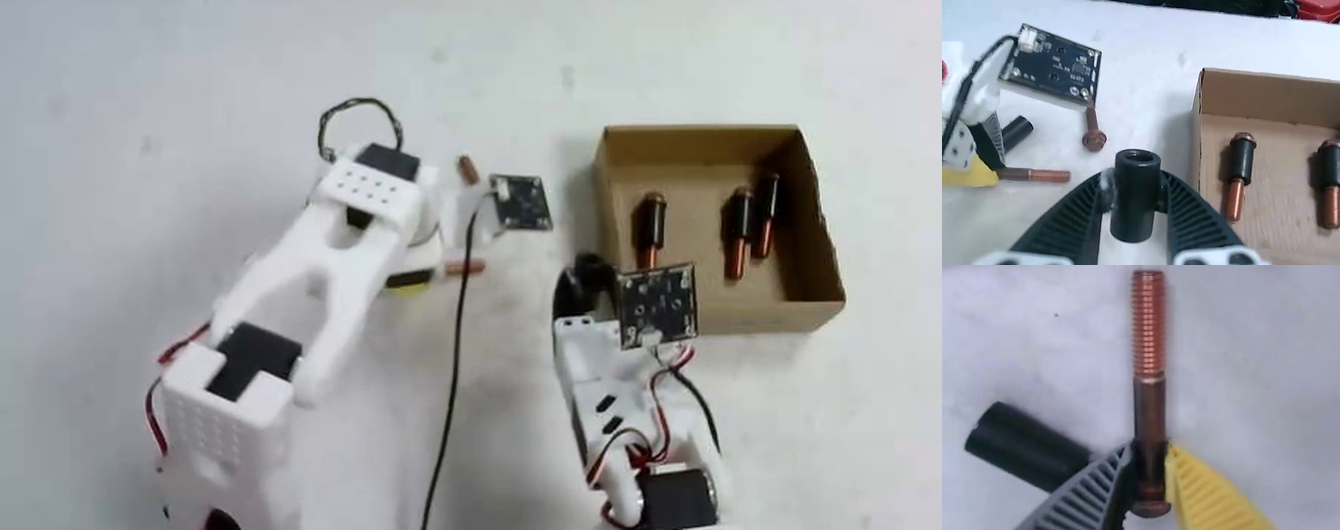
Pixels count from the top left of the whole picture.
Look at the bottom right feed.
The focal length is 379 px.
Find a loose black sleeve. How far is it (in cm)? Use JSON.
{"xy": [1026, 447], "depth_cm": 11.5}
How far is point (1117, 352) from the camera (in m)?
0.117
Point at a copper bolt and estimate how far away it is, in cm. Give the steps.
Location: (1149, 359)
Endpoints: (1150, 270), (1150, 516)
Apparent size = 516 - 270 = 246 px
Actual size ~ 7.6 cm
Distance = focal length * actual size / apparent size = 379 * 7.6 / 246 = 11.7 cm
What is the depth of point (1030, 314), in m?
0.114
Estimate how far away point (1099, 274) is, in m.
0.109
